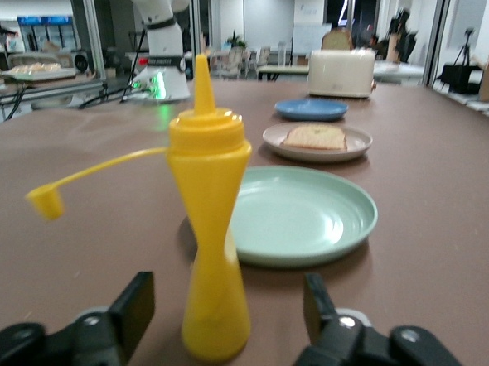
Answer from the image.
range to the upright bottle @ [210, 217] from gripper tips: 4 centimetres
